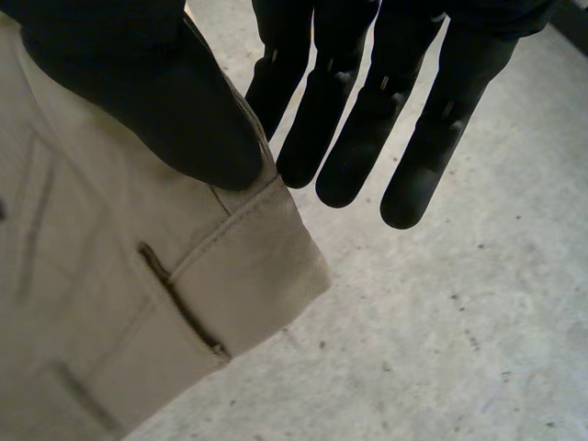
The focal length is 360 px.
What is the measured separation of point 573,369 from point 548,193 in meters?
0.369

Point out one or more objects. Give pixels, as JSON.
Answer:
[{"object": "shorts", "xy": [120, 304]}]

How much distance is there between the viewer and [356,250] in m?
0.625

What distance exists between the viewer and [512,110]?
88.3cm

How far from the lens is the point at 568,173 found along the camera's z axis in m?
0.843

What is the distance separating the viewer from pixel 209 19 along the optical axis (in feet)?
2.445

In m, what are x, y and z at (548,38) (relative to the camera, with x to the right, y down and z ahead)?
(0.756, -0.526, 1.050)

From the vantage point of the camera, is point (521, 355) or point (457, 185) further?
point (457, 185)

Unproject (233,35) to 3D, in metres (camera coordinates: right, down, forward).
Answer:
(-0.118, -0.377, 0.746)

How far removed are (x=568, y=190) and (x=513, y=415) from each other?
52.9 centimetres

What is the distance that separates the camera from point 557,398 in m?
0.611

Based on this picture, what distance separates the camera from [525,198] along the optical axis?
777mm

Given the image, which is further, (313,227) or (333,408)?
(313,227)

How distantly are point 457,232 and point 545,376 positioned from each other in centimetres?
28.3

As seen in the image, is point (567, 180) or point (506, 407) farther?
point (567, 180)

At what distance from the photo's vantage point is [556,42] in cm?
104.7

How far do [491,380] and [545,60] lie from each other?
90.2cm

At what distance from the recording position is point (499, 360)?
612 millimetres
